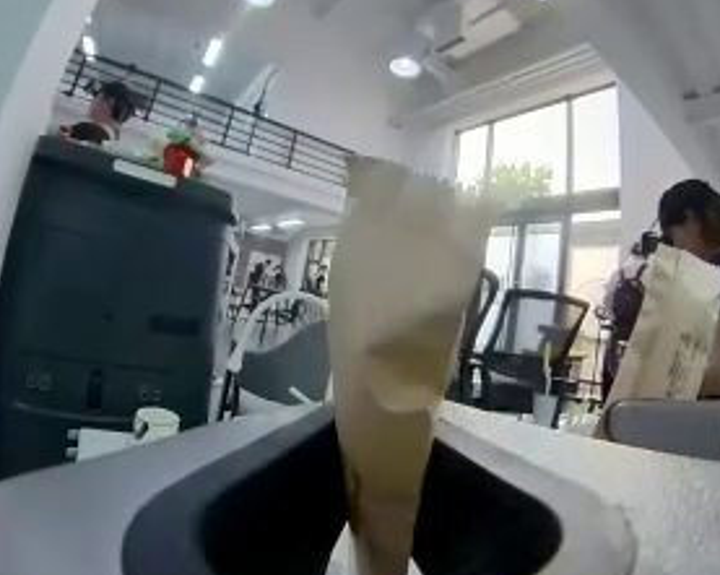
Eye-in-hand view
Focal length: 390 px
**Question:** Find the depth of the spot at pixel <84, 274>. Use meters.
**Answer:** 0.71

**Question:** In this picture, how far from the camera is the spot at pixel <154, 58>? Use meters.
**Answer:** 5.08

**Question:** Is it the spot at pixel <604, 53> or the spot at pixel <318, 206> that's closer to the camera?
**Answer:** spot at pixel <604, 53>

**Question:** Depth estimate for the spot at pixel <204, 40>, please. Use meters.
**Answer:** 5.24

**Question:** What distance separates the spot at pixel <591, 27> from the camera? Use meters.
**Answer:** 1.55

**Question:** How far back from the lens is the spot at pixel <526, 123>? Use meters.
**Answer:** 5.65

